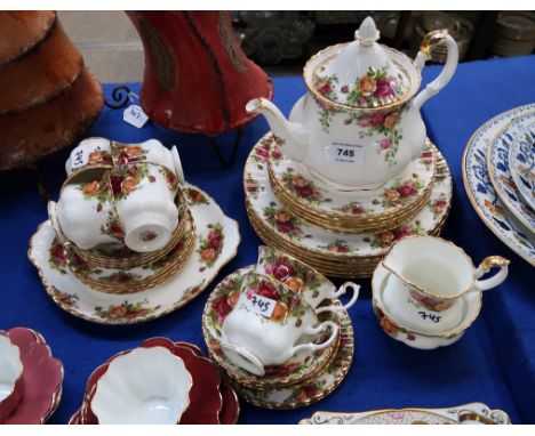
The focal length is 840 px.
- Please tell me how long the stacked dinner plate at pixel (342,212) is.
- 24 centimeters
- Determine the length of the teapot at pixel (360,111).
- 22 centimeters
